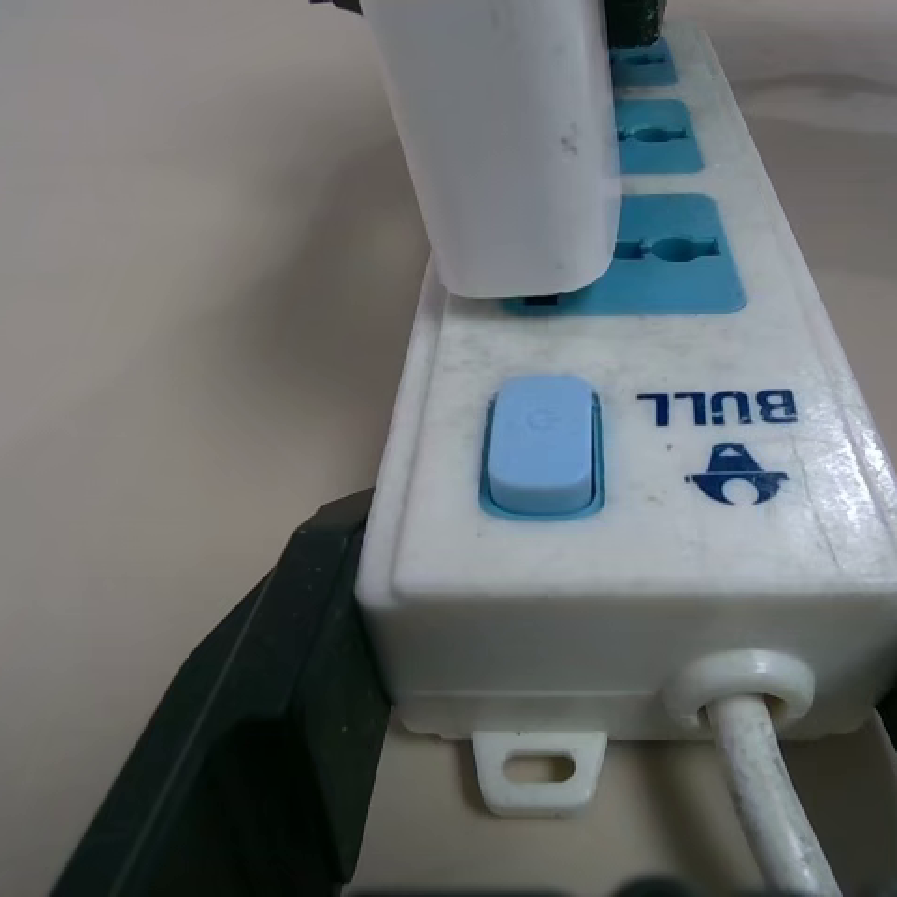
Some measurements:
The light blue switch located at (541,453) — how wide is it in reality?
Answer:
Around 0.011 metres
Checking: how far is the light blue switch located at (541,453) from my camera right now?
Answer:
Around 0.076 metres
